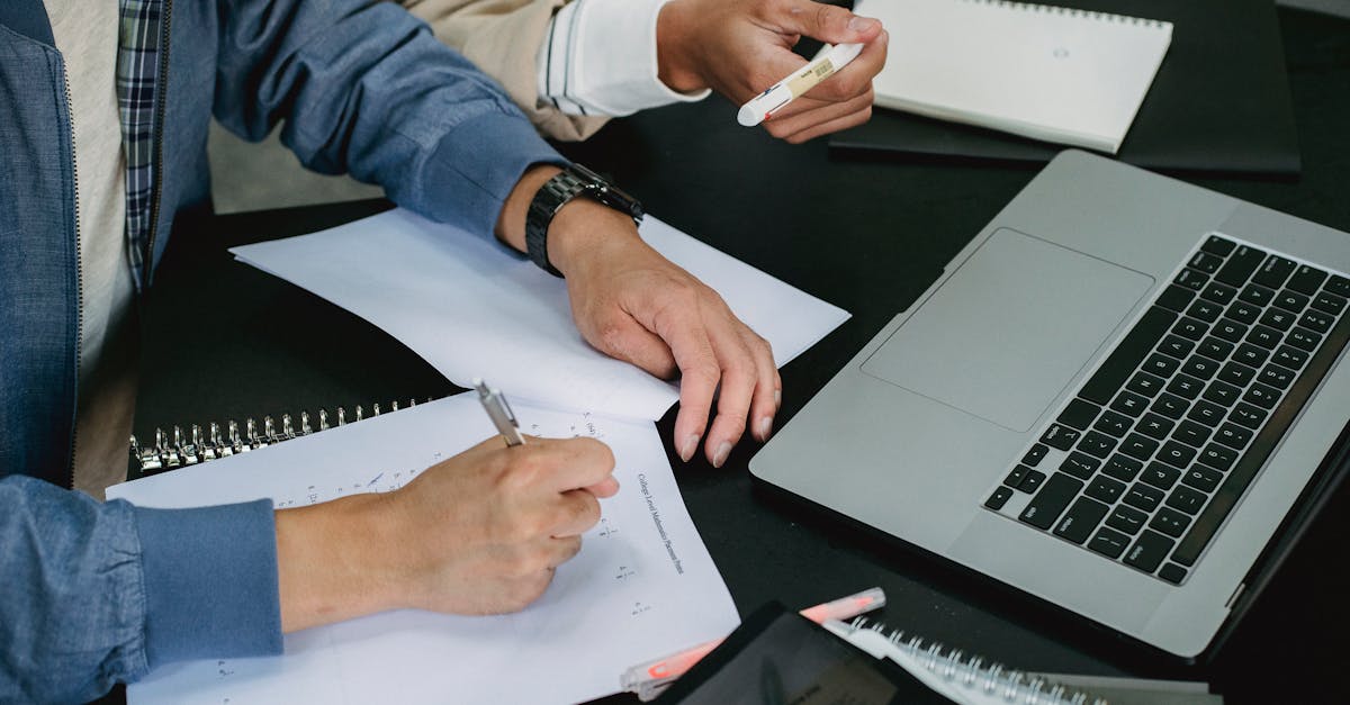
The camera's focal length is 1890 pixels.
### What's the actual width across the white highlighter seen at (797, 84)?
about 1.4 cm

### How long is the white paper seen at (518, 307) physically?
about 37.5 cm

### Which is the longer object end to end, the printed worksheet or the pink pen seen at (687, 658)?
the printed worksheet

